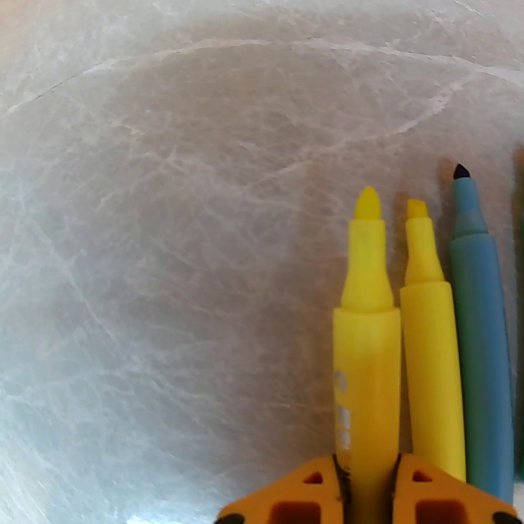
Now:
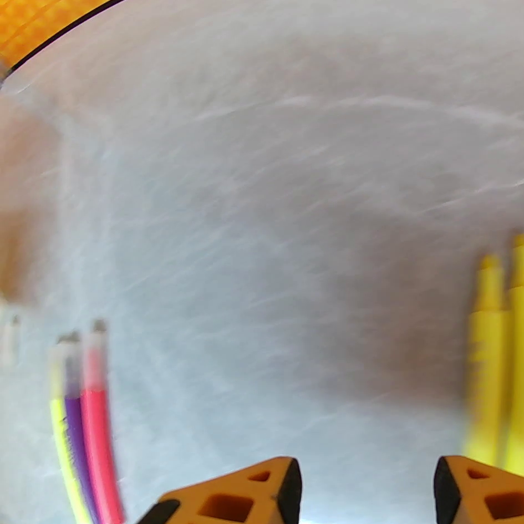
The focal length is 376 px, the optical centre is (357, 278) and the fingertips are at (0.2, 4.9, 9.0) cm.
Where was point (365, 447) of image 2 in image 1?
out of view
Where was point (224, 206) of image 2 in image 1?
[11, 224]
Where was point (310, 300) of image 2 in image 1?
[105, 341]
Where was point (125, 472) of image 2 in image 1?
out of view
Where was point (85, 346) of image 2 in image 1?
out of view
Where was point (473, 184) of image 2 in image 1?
[329, 137]
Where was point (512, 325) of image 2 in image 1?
[405, 346]
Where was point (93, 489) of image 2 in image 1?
out of view
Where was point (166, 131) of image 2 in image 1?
out of view
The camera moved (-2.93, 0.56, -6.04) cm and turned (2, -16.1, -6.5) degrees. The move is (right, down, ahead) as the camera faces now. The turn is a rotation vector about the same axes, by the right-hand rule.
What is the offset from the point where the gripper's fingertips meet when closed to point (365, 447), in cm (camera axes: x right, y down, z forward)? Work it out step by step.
In image 1: out of view, so can't triangulate
Depth ≈ 15.8 cm
Right of the camera ≈ 0.4 cm
Down from the camera ≈ 7.7 cm
From the fingertips = (right, down, depth) - fingertips = (0.4, 7.7, 15.8) - (0.2, 4.9, 9.0) = (0.2, 2.8, 6.8) cm
Is that point where the fingertips would close? no
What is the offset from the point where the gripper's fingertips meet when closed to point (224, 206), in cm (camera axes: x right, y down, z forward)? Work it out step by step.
In image 1: (11, 224)
Lens distortion: too large to triangulate
Depth ≈ 18.8 cm
Right of the camera ≈ -7.1 cm
Down from the camera ≈ -3.9 cm
From the fingertips = (right, down, depth) - fingertips = (-7.1, -3.9, 18.8) - (0.2, 4.9, 9.0) = (-7.3, -8.8, 9.8) cm
Is that point where the fingertips would close? no
